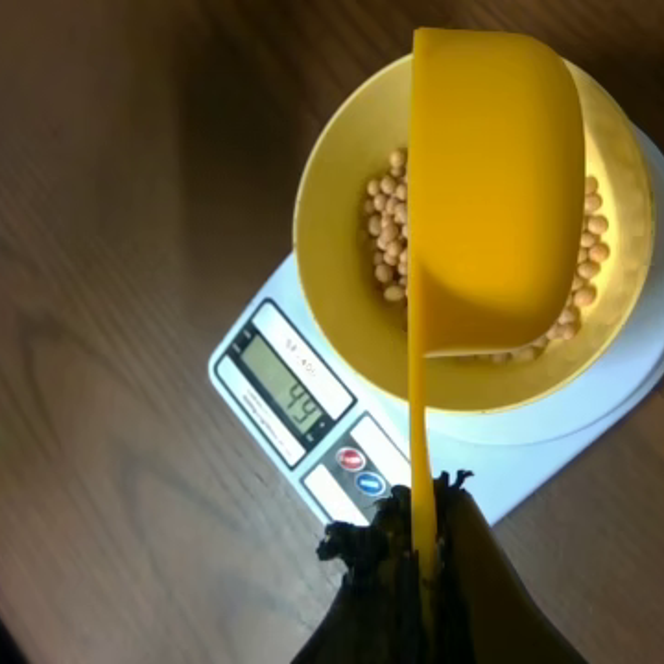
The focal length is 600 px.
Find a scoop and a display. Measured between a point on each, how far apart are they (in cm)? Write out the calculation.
Scoop: at (495, 148), depth ≈ 10.3 cm
Display: at (290, 395), depth ≈ 29.0 cm
Difference in the image plane ≈ 9.6 cm
Depth difference = 29.0 - 10.3 = 18.7 cm
Total distance = sqrt(difference in the image plane^2 + depth difference^2) = sqrt(9.6^2 + 18.7^2) = 21.0 cm
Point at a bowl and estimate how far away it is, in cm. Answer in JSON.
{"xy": [474, 386], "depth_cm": 20.6}
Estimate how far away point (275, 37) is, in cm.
30.2
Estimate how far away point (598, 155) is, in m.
0.180
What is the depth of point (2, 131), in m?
0.371
